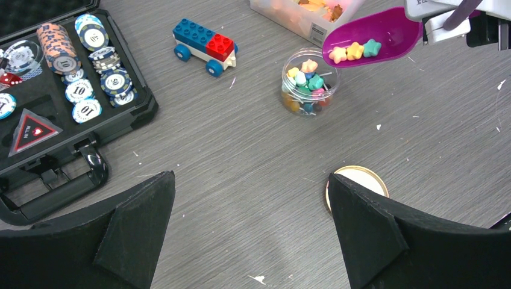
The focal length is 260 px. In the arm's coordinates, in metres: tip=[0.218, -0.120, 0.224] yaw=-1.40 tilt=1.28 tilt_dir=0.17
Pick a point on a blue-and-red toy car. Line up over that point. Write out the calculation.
Blue-and-red toy car: pixel (205, 45)
Going straight down, the gripper lands at: (253, 224)
Error right in the image ≈ -0.074 m
Error up in the image ≈ 0.258 m
Image right, in the arm's axes = (cos(yaw), sin(yaw)) = (cos(-1.40), sin(-1.40)) = (0.170, -0.985)
Image up, in the arm's axes = (-sin(yaw), cos(yaw)) = (0.985, 0.170)
Move = error right * image right + error up * image up = -0.074 * (0.170, -0.985) + 0.258 * (0.985, 0.170) = (0.242, 0.117) m
New position = tip + move = (0.218, -0.120) + (0.242, 0.117) = (0.460, -0.003) m
Length of the move = sqrt(0.242^2 + 0.117^2) = 0.269 m
Lined up to begin with (within 0.02 m)? 0.269 >= 0.02, so no
